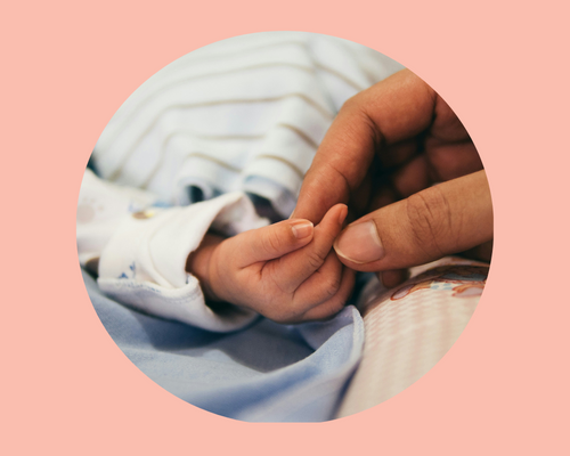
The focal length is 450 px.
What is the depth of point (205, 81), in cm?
19.4
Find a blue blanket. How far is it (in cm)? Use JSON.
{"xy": [241, 360], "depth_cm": 16.5}
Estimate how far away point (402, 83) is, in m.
0.168
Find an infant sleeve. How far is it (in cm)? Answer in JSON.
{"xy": [164, 257], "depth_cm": 17.7}
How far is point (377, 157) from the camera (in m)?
0.178
